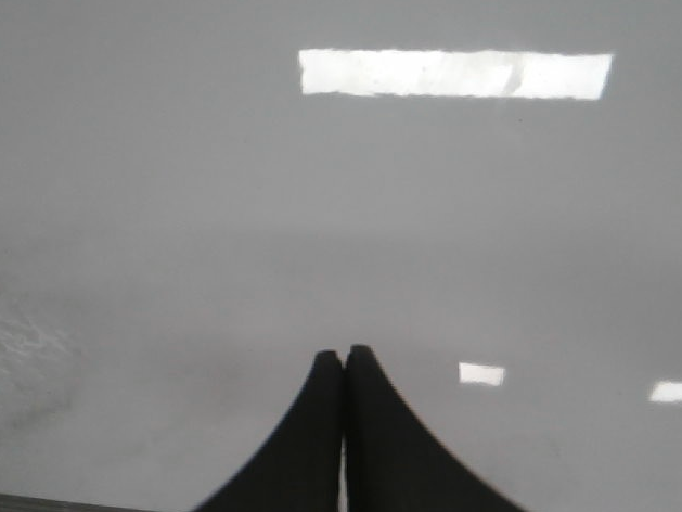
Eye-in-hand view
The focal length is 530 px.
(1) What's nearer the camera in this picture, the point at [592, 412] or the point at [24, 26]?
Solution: point at [592, 412]
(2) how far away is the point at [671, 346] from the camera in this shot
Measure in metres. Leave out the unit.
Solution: 0.275
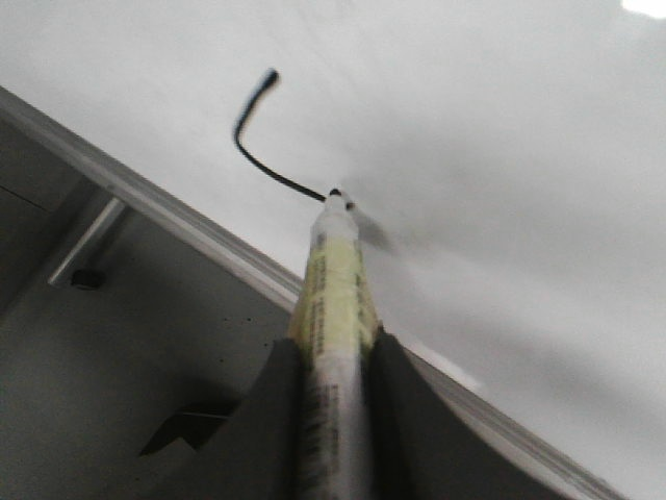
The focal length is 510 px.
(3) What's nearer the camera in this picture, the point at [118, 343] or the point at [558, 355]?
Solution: point at [558, 355]
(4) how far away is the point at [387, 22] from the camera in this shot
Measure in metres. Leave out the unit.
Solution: 0.148
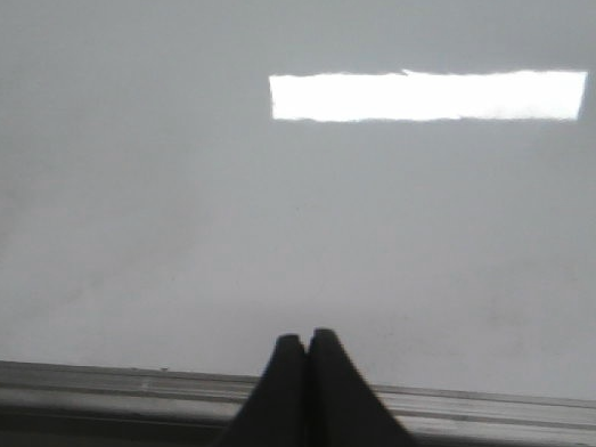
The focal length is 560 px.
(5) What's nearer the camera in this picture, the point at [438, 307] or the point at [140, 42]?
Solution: point at [438, 307]
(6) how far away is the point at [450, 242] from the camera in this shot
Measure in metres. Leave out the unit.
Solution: 0.246
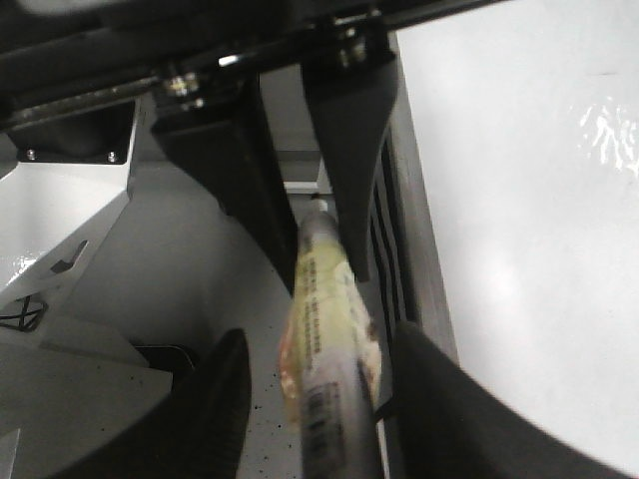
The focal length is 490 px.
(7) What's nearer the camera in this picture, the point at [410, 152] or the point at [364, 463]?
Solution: point at [364, 463]
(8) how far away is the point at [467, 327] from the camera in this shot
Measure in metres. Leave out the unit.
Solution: 0.292
